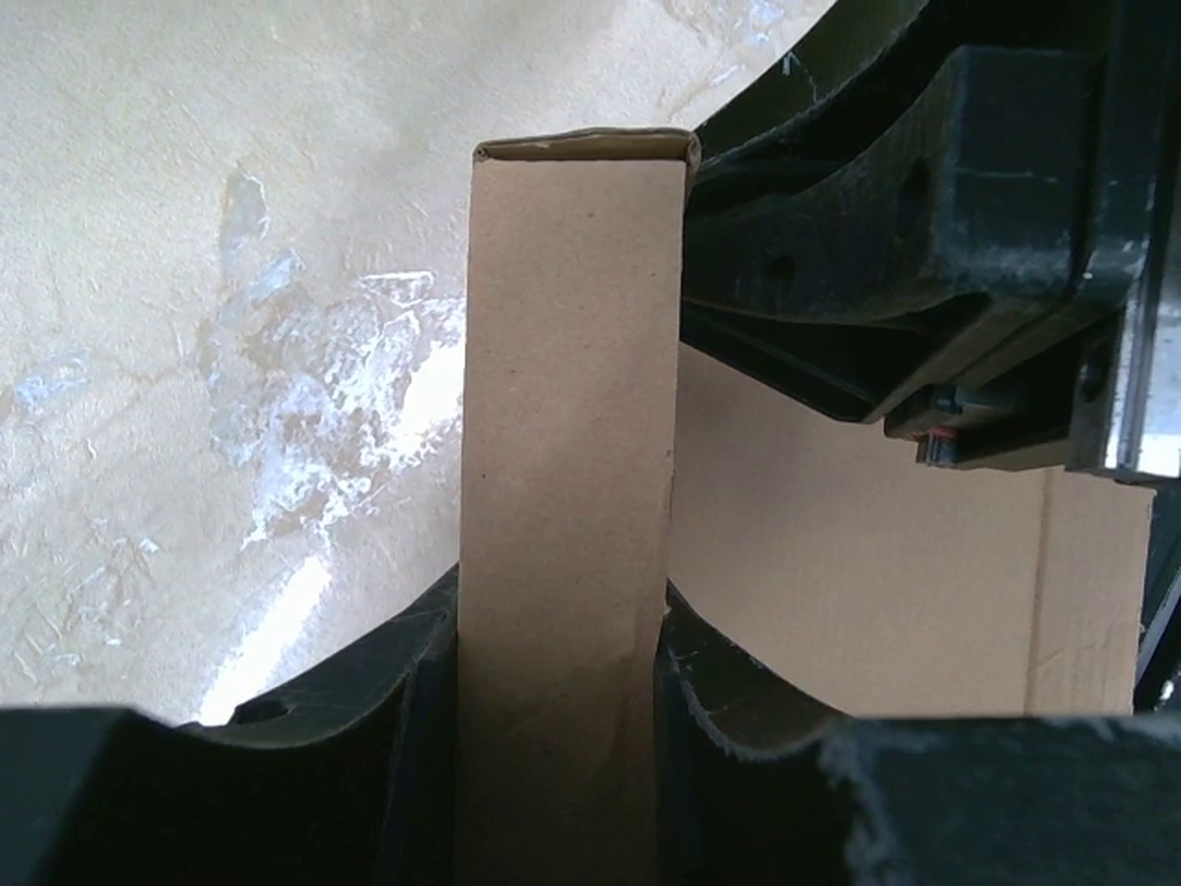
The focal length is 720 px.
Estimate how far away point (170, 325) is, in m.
0.222
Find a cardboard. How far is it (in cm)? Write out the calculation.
Pixel: (576, 213)
Opposite edges: (462, 500), (666, 512)
Span in the image = √((666 - 462)² + (512 - 500)²) = 204 px
True span ≈ 2.8 cm
Distance = focal length · true span / span in the image = 720 · 2.8 / 204 = 9.9 cm
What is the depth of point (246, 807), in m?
0.045
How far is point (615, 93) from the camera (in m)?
0.248
